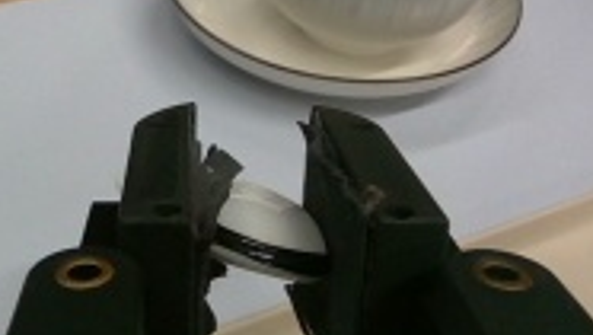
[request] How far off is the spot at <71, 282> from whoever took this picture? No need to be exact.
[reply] 7 cm.
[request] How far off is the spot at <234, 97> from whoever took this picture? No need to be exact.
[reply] 33 cm.
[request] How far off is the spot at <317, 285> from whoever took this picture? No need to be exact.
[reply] 10 cm.
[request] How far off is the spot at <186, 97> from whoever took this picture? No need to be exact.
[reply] 32 cm.
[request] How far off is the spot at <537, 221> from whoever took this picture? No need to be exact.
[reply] 28 cm.
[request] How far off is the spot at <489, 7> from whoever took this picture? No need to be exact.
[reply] 36 cm.
